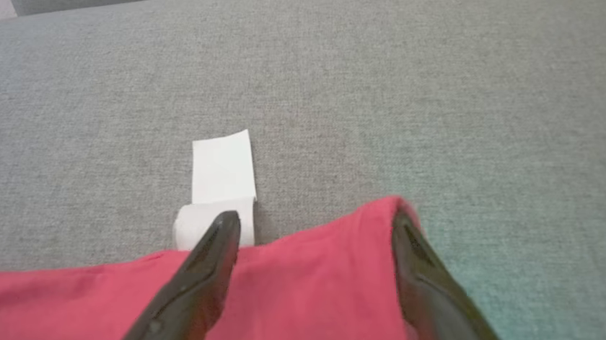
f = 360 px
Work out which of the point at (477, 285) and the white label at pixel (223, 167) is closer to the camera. the point at (477, 285)
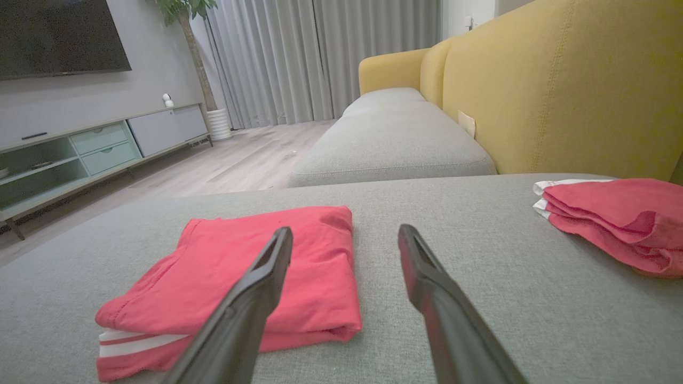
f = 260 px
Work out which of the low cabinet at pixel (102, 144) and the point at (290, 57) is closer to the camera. the low cabinet at pixel (102, 144)
